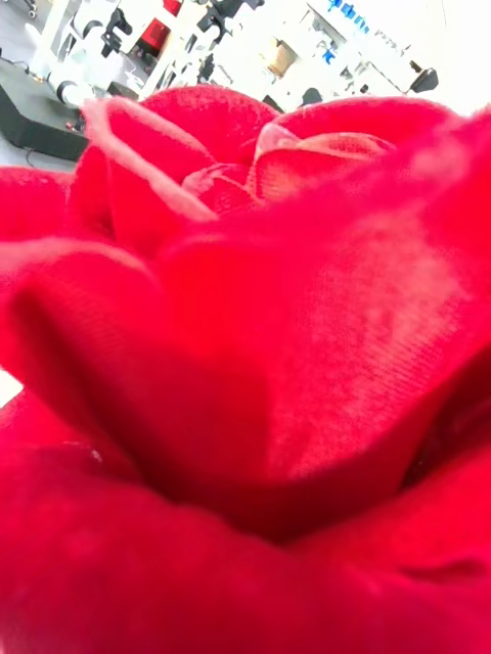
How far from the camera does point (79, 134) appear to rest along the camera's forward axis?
2.409 meters

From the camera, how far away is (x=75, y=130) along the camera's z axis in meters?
2.400

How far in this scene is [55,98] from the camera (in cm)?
248.3

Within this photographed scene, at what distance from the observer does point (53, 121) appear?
2.310m
